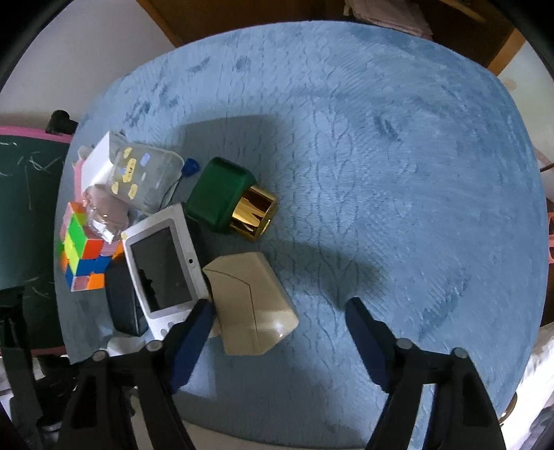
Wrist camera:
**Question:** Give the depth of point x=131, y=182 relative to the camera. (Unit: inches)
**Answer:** 4.7 inches.

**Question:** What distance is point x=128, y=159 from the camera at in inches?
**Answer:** 4.8 inches.

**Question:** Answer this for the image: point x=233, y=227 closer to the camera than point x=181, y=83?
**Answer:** Yes.

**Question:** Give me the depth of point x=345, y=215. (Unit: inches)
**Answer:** 4.9 inches.

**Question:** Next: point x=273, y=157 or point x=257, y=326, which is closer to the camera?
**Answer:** Point x=257, y=326.

